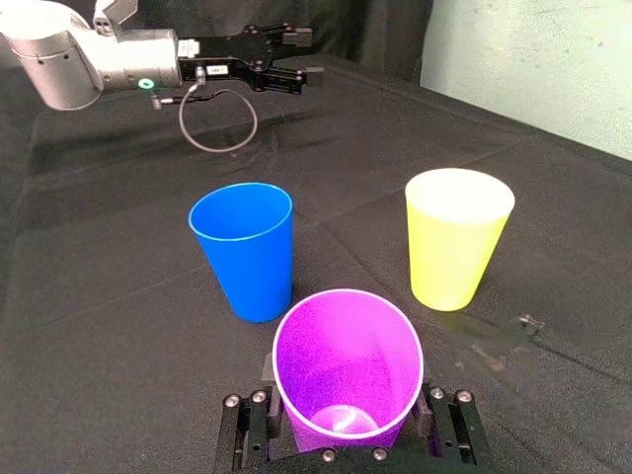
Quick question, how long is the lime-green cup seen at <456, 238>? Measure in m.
Tip to tip, the lime-green cup seen at <456, 238> measures about 0.095 metres.

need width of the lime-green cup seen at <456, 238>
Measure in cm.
Edge to edge, the lime-green cup seen at <456, 238> spans 5.4 centimetres.

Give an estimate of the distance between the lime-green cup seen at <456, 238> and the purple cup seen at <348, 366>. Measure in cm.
The Euclidean distance from the lime-green cup seen at <456, 238> to the purple cup seen at <348, 366> measures 9.4 centimetres.

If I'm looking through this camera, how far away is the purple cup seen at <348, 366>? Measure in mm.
In this image, the depth of the purple cup seen at <348, 366> is roughly 189 millimetres.

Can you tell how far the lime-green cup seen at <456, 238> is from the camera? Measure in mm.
In camera coordinates, the lime-green cup seen at <456, 238> has a depth of 218 millimetres.

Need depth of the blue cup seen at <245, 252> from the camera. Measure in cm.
Measured from the camera, the blue cup seen at <245, 252> is 22.0 centimetres away.

